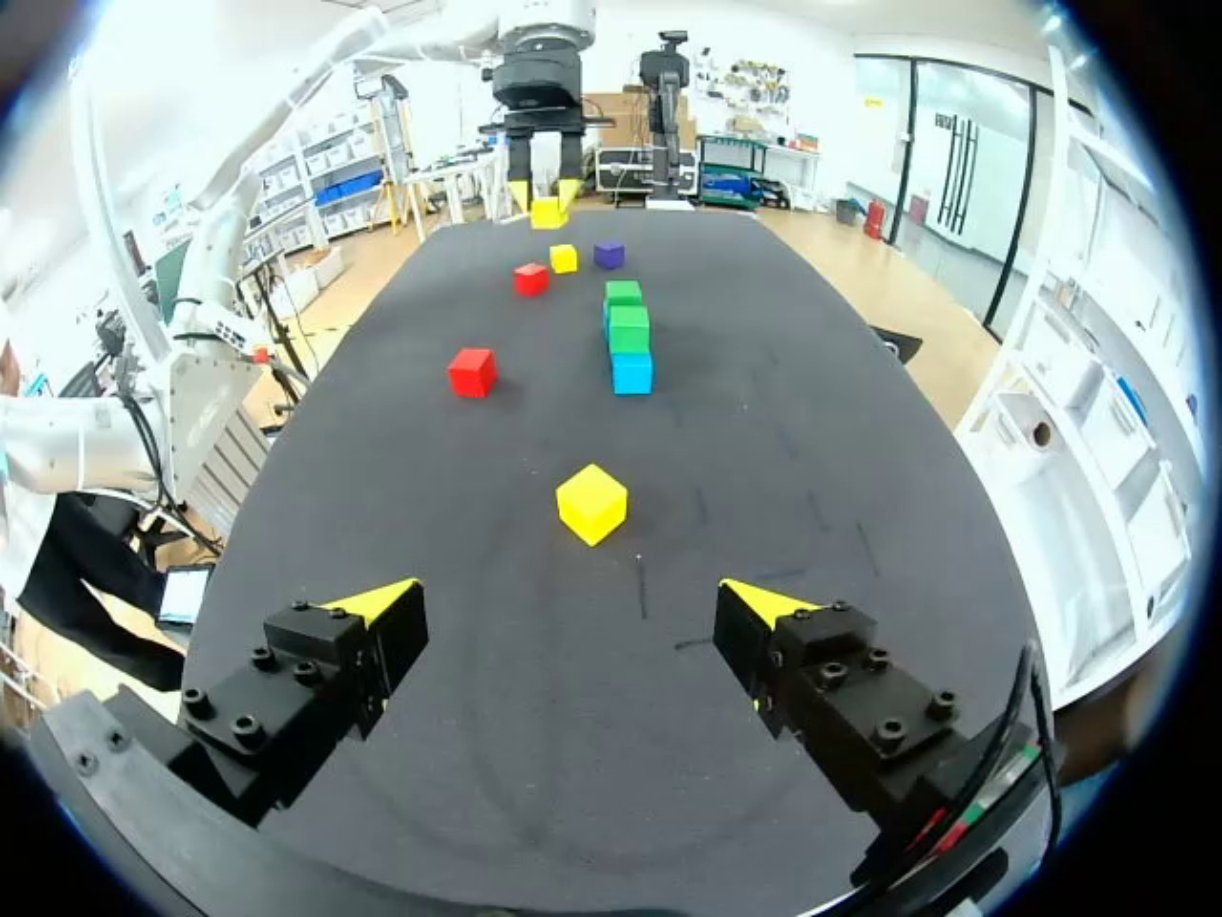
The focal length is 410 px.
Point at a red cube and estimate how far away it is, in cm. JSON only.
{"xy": [472, 371], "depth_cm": 32.0}
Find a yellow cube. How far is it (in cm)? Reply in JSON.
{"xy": [592, 501], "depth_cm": 22.4}
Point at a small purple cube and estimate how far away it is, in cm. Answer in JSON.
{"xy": [608, 253], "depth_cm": 49.5}
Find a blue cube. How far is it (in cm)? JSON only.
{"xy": [631, 367], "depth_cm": 31.5}
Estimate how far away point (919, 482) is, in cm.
24.4
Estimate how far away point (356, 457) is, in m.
0.30
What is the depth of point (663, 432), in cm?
29.8
